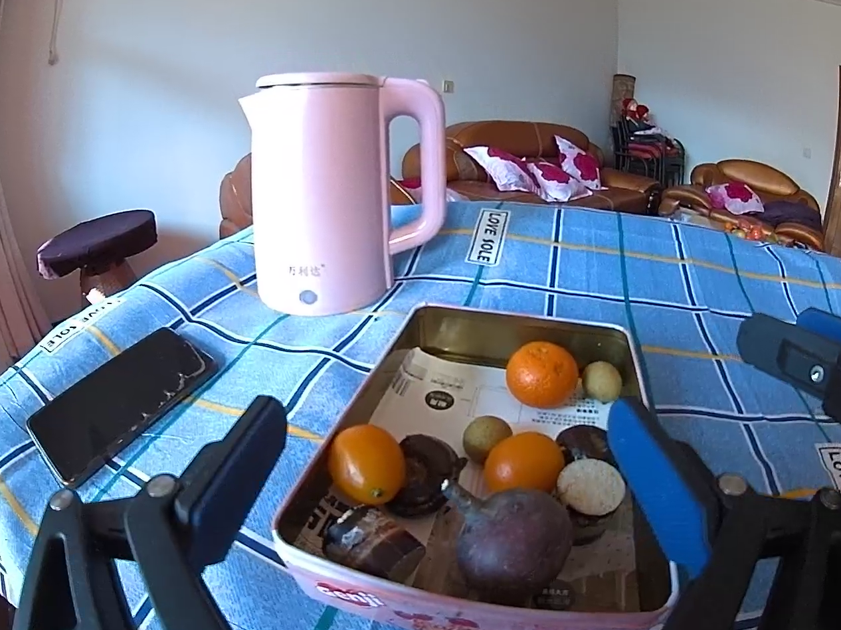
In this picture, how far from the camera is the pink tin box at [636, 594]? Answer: Close to 127 millimetres.
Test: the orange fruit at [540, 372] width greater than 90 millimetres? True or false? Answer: False
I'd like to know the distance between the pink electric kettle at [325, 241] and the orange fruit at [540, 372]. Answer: About 213 millimetres.
